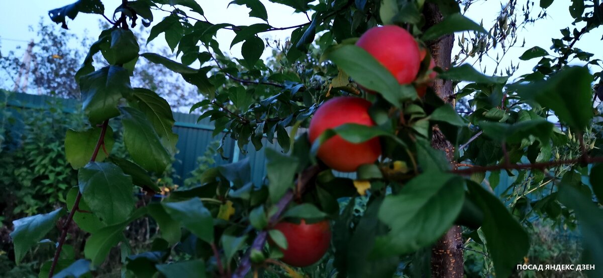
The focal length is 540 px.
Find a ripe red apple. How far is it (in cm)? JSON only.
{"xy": [337, 144], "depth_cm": 31.7}
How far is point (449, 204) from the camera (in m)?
0.271
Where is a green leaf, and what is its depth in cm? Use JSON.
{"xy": [419, 213], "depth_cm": 27.2}
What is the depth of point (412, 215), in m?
0.272
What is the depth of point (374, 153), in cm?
32.8
